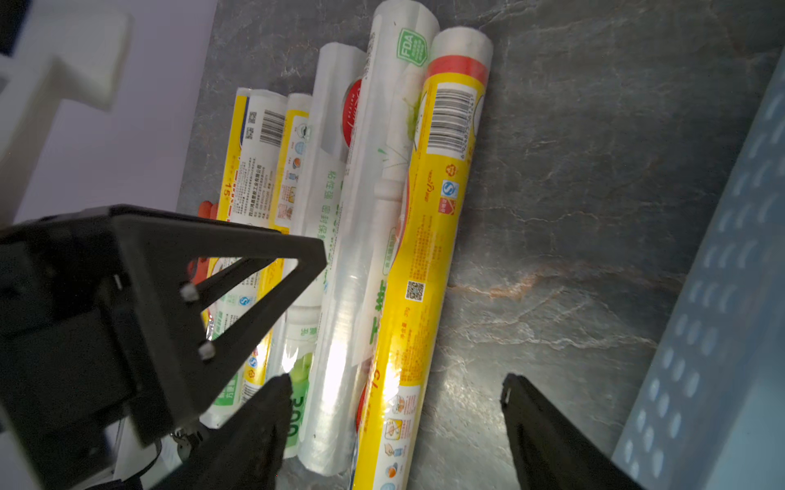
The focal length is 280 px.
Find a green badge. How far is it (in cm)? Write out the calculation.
Location: (412, 46)
Edge pixels: (398, 41), (427, 53)
Span in the image = sqrt((427 - 398)**2 + (53 - 41)**2) = 31 px
True span ~ 2.0 cm
Depth = focal length * true span / span in the image = 280 * 2.0 / 31 = 18.1 cm
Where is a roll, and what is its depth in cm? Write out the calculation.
Location: (454, 90)
Edge pixels: (395, 255), (449, 266)
Span in the image = sqrt((449 - 395)**2 + (266 - 255)**2) = 55 px
True span ~ 3.4 cm
Depth = focal length * true span / span in the image = 280 * 3.4 / 55 = 17.3 cm
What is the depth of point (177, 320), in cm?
8.4
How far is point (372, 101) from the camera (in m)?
0.18
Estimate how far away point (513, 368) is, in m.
0.17
